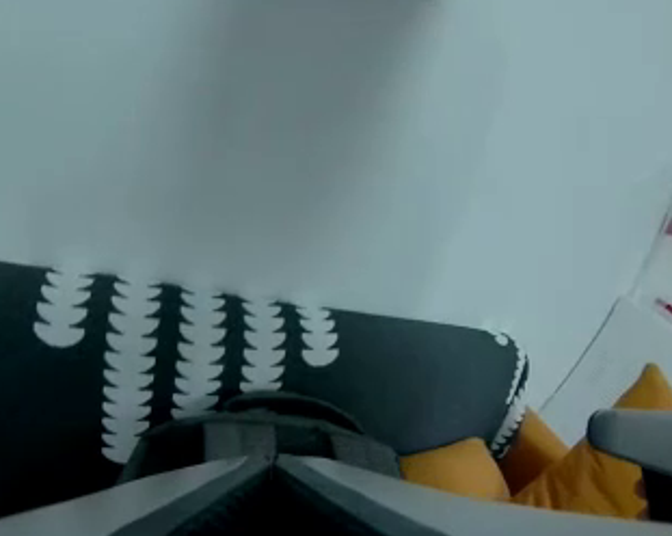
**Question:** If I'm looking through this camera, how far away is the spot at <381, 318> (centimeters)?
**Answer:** 43.3cm

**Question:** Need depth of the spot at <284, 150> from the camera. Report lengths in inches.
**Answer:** 12.2in

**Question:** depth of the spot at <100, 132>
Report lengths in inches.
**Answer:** 8.7in

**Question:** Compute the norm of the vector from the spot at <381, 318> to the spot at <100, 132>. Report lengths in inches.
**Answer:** 14.9in

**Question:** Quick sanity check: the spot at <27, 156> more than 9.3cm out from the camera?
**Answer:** Yes

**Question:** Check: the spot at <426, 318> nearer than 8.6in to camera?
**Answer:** No

